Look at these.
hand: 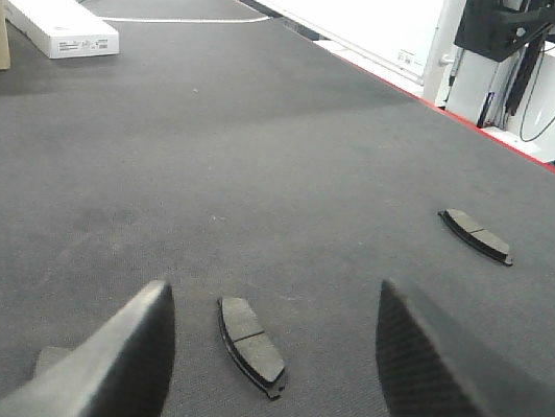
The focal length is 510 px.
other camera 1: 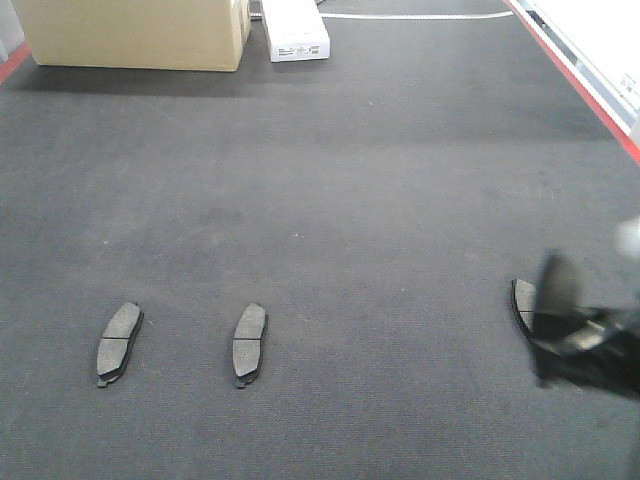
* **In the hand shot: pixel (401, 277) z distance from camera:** 58.0 cm
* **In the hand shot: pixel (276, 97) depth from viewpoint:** 99.5 cm
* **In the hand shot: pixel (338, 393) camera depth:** 44.0 cm
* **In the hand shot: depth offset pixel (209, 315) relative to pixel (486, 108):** -123.7 cm
